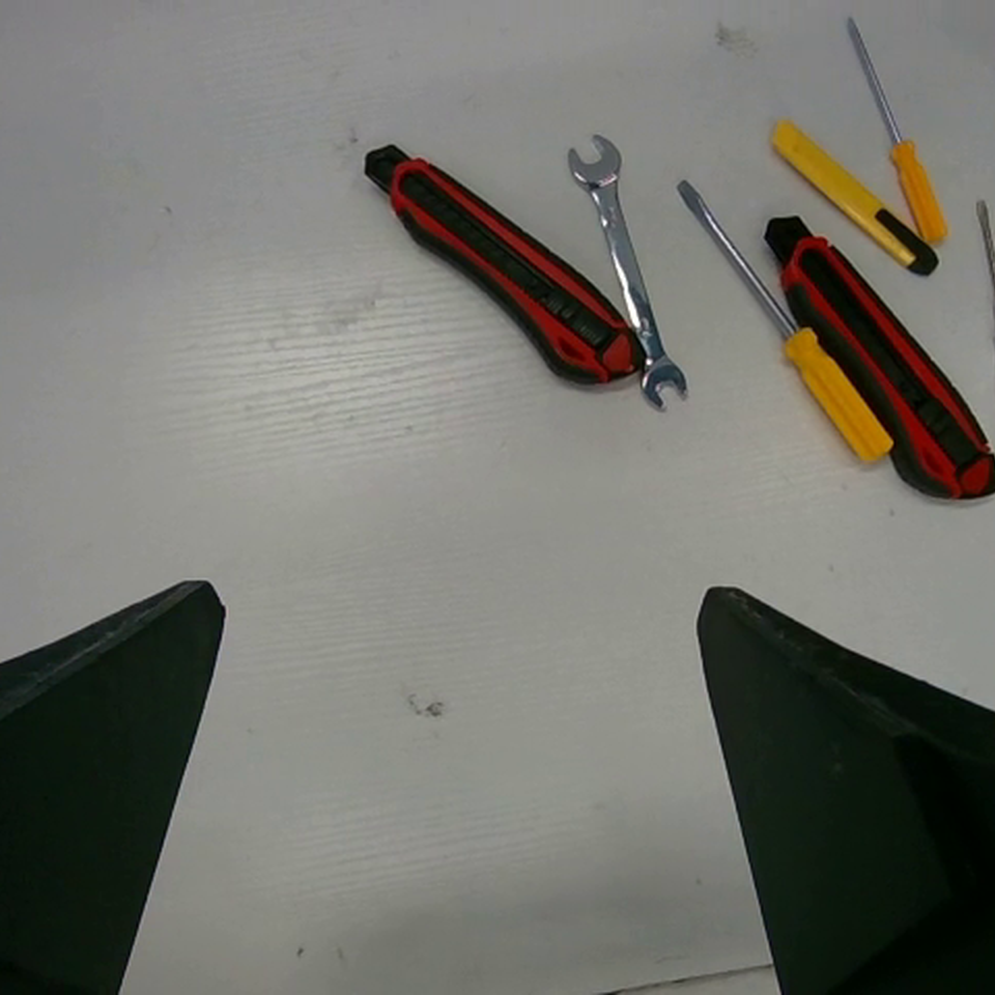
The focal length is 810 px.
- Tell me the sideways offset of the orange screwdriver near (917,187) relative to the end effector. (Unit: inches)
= right by 8.2
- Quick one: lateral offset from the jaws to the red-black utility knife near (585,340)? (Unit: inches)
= right by 1.9
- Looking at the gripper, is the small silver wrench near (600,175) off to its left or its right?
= right
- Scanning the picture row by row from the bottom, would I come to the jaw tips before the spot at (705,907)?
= no
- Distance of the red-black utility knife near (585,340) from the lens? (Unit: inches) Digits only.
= 14.3
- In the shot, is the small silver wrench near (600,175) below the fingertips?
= no
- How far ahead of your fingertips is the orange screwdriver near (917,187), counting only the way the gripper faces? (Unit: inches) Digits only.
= 11.1
